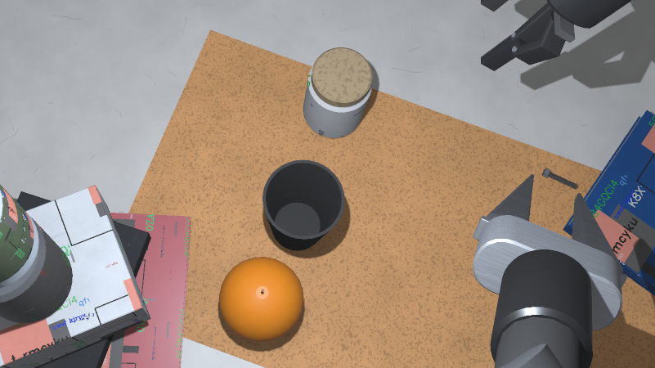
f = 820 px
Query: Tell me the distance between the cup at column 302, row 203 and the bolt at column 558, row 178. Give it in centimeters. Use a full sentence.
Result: Measured point to point, the cup at column 302, row 203 and the bolt at column 558, row 178 are 28.1 cm apart.
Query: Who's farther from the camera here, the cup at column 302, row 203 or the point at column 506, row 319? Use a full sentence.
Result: Of the cup at column 302, row 203 and the point at column 506, row 319, the one farther from the camera is the cup at column 302, row 203.
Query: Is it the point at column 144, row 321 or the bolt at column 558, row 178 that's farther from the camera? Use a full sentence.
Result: Between the bolt at column 558, row 178 and the point at column 144, row 321, the one that lies farther from the camera is the bolt at column 558, row 178.
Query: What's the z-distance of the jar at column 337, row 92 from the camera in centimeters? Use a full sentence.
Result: The distance between the lens and the jar at column 337, row 92 is 80.5 cm.
